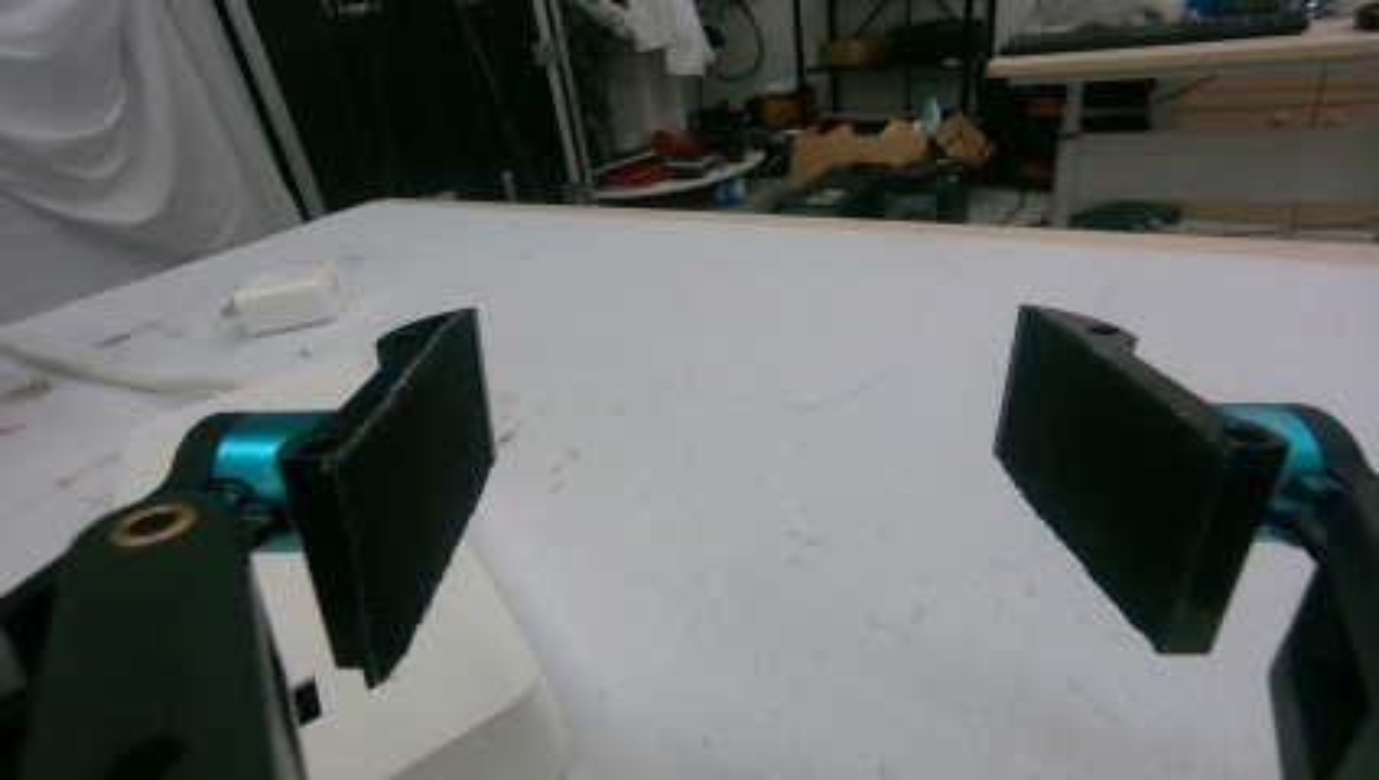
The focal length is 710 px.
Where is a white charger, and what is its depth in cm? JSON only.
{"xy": [291, 300], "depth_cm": 41.0}
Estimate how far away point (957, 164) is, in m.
1.76
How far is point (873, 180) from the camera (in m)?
1.70
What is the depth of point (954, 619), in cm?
17.5
